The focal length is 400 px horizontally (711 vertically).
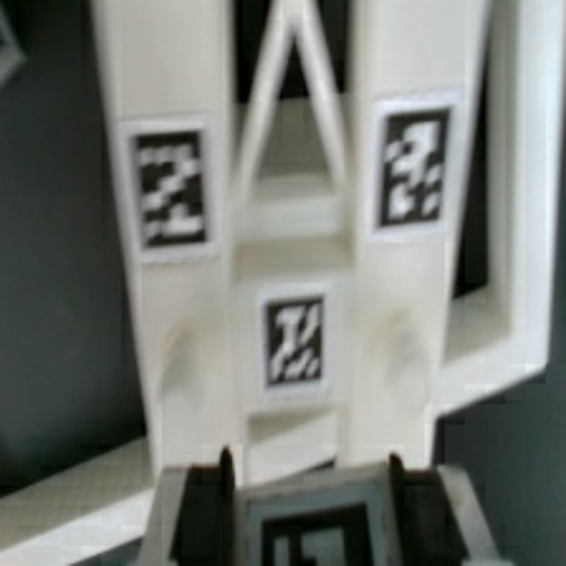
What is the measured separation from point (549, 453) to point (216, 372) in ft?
0.916

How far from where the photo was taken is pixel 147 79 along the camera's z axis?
0.358 ft

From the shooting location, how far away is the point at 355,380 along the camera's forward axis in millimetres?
142

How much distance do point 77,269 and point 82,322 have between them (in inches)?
0.85

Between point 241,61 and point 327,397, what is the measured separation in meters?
0.111

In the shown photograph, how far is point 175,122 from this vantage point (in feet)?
0.369

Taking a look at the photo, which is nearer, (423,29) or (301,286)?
(423,29)

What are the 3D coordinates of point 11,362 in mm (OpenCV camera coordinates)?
(-176, 30, 255)

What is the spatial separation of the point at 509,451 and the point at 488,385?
82 mm

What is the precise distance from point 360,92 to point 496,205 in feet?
0.457

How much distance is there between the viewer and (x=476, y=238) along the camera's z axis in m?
0.240

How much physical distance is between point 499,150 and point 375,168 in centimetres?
12.5

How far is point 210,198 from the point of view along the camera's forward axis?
0.392ft

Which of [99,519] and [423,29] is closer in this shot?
[423,29]

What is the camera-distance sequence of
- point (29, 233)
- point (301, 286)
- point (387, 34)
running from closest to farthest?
point (387, 34), point (301, 286), point (29, 233)

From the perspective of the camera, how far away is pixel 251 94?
0.681ft

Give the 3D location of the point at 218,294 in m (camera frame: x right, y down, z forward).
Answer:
(-0.022, 0.003, 0.129)

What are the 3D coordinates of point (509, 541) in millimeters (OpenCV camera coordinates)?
(181, 121, 326)

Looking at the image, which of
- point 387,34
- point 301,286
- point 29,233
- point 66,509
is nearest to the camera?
point 387,34

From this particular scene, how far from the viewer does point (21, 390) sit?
26.1 centimetres

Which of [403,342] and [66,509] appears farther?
[66,509]

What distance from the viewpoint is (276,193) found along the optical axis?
0.133 m

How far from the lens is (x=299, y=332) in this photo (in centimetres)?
13.5
